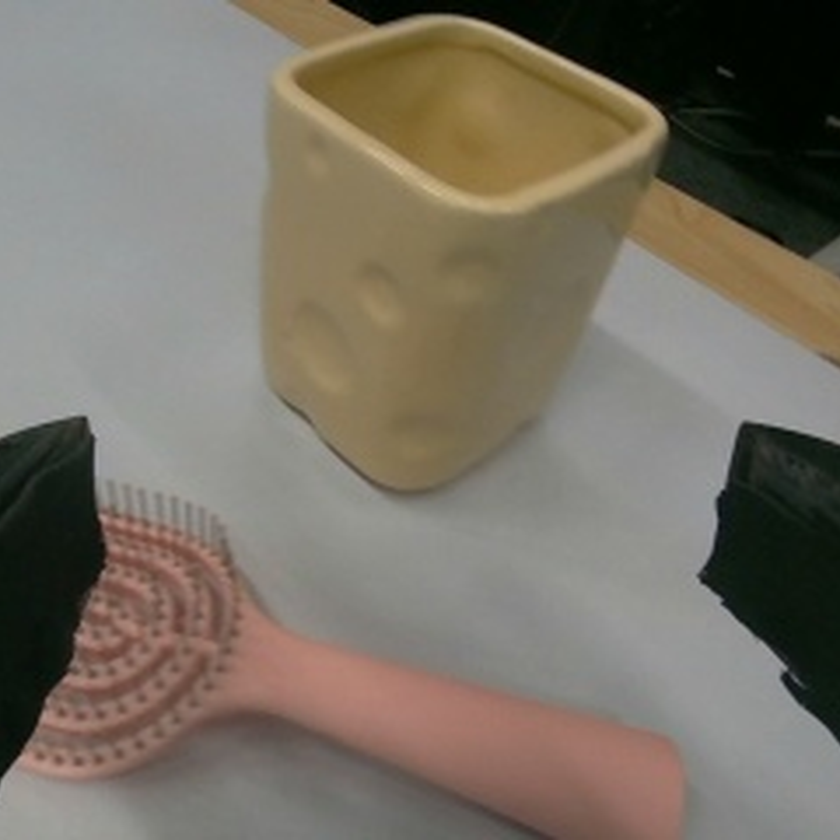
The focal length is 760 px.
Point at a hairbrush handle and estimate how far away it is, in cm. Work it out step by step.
Location: (568, 771)
Edges: (444, 785), (474, 688)
Size in the image = √((474 - 444)² + (785 - 688)²) = 102 px
Actual size ≈ 2.3 cm
Depth = focal length · actual size / size in the image = 760 · 2.3 / 102 = 17.1 cm
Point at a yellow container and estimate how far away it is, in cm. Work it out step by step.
Location: (467, 152)
Edges: (270, 181), (586, 321)
Size in the image = √((586 - 270)² + (321 - 181)²) = 346 px
Actual size ≈ 10.0 cm
Depth = focal length · actual size / size in the image = 760 · 10.0 / 346 = 22.0 cm
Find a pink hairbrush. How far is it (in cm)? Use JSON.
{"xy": [187, 659], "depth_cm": 18.6}
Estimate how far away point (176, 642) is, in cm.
19.0
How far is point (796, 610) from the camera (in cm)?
7.8
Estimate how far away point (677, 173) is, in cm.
164.3
